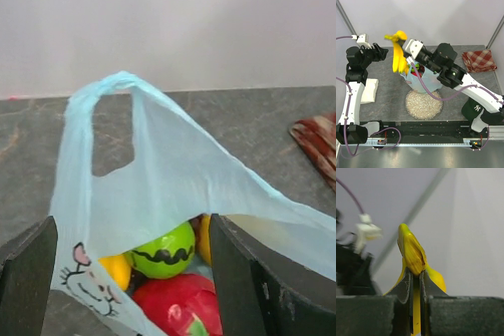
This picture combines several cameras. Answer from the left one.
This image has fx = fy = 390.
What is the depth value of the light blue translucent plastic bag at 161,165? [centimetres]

36.8

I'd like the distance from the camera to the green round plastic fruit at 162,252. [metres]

0.420

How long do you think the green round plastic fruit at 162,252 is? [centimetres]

7.2

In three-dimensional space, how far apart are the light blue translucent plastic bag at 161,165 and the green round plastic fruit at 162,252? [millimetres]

105

